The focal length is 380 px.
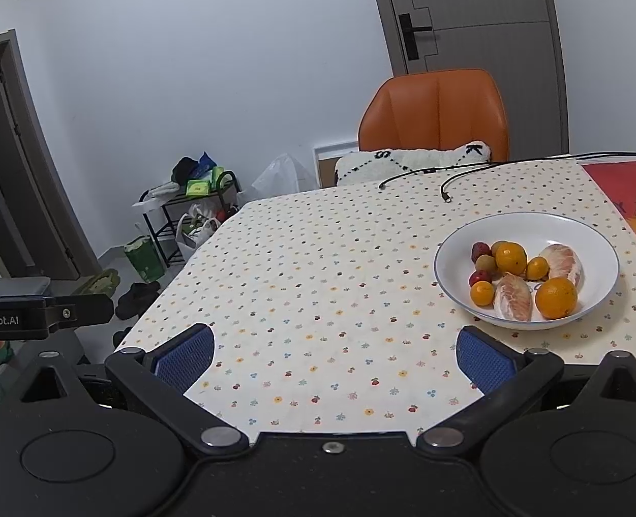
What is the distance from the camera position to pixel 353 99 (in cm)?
182.0

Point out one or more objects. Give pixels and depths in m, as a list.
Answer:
- white bowl [592,236]: 0.354 m
- fruits [515,299]: 0.332 m

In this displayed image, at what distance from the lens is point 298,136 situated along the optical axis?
1.990 metres

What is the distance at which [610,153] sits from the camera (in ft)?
1.893

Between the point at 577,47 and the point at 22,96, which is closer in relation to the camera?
the point at 577,47

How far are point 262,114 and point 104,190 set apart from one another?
55.91 inches

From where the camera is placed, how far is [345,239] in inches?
22.87

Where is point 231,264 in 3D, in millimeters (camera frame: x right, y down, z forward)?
(-140, 11, 606)

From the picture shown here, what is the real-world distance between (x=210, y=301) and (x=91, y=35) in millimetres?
2409

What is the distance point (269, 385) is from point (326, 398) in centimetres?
6.3

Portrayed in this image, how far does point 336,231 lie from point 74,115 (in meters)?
2.578

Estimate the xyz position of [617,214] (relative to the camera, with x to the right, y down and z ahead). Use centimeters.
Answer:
(43.0, -5.7, 41.8)

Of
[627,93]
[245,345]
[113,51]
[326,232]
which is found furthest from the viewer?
[113,51]

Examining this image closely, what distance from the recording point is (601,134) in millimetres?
1207

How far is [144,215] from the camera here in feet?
7.319

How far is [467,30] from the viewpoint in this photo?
148.1cm

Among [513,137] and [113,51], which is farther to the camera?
[113,51]

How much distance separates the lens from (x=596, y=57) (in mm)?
1053
